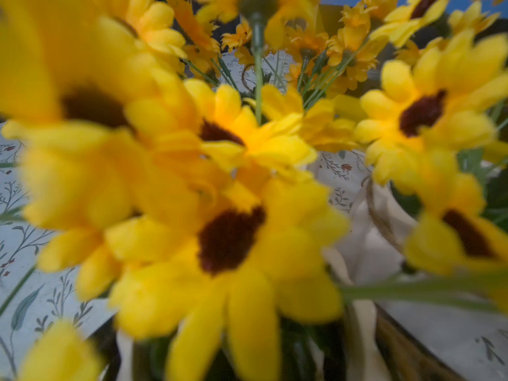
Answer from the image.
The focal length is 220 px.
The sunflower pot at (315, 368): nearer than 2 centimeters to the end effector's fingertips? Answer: No.
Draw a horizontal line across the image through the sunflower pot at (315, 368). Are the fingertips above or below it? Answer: Above.
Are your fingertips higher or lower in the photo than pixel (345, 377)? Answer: Higher.
